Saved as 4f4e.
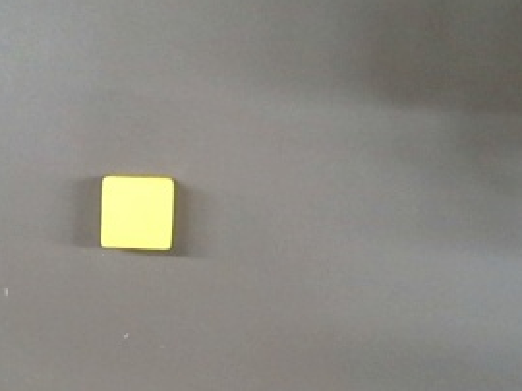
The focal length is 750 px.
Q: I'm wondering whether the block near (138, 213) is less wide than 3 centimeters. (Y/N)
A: N
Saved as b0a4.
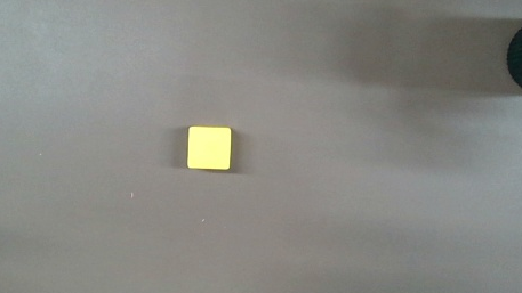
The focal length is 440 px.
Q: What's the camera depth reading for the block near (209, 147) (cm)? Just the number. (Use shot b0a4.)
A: 52.3
